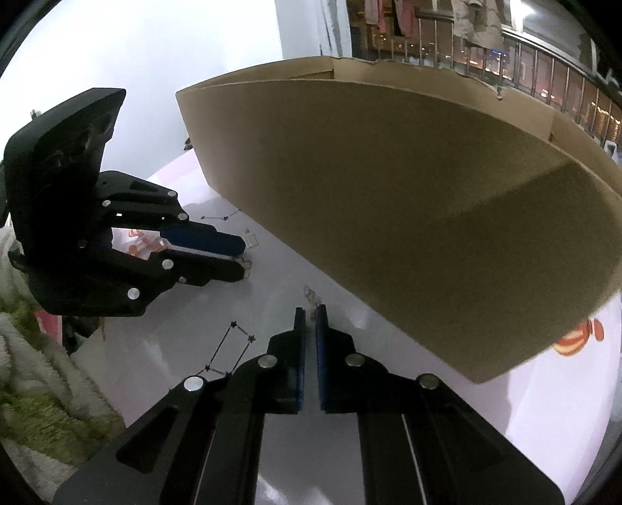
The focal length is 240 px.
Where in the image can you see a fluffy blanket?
(35, 389)

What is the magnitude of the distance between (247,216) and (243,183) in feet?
0.137

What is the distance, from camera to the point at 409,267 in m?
0.083

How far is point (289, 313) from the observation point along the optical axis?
5.15 inches

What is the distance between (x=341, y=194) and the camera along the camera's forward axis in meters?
0.086

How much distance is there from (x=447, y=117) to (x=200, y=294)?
0.518 ft

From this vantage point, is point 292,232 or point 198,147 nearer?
point 292,232

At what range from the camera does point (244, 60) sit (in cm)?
101.4

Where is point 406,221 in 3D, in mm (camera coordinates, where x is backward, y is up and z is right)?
(-70, 11, 30)

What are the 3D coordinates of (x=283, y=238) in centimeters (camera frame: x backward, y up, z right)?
(-15.9, 1.3, -1.7)

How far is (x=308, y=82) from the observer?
6.0 cm

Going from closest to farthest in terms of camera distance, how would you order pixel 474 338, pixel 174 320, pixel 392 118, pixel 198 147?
pixel 392 118, pixel 474 338, pixel 174 320, pixel 198 147

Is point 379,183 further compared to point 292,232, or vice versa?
point 292,232

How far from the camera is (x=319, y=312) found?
4.46 inches

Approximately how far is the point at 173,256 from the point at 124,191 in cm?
7.0

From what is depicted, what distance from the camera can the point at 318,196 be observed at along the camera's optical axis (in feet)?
0.321

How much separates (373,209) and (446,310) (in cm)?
4.8

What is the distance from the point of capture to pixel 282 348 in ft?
0.284
